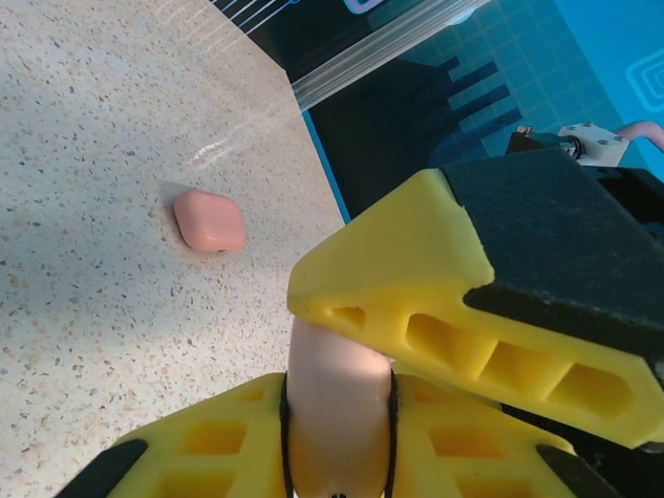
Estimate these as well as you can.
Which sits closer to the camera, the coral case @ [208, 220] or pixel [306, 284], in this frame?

Should be pixel [306, 284].

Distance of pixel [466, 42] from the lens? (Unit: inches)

25.3 in from the camera.

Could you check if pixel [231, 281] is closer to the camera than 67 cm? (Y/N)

Y

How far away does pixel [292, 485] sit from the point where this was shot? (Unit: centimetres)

Close to 7.5 cm.

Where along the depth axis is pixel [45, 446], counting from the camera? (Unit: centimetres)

Somewhere near 15.5 cm.

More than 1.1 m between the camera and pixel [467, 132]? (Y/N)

N

